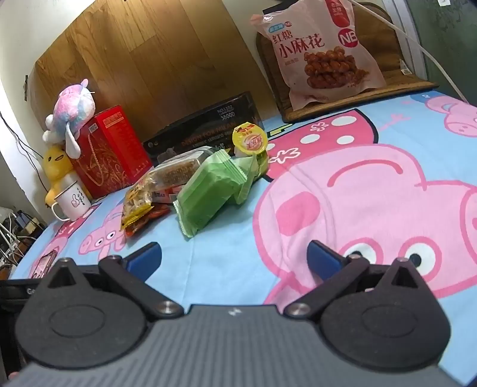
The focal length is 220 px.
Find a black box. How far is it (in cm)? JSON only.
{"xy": [211, 126], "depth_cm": 34.2}
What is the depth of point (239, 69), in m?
0.458
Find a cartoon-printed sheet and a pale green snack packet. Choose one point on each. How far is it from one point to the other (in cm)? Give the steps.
Cartoon-printed sheet: pixel (380, 180), depth ≈ 16.5 cm
Pale green snack packet: pixel (217, 179), depth ≈ 20.9 cm
Offset across the image ≈ 14.4 cm
Depth offset = 20.9 - 16.5 = 4.4 cm
Total distance = √(offset across the image² + depth offset²) = √(14.4² + 4.4²) = 15.1 cm
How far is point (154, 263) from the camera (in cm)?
11.9
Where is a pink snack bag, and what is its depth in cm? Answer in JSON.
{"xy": [323, 62], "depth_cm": 34.4}
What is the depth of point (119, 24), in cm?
39.4
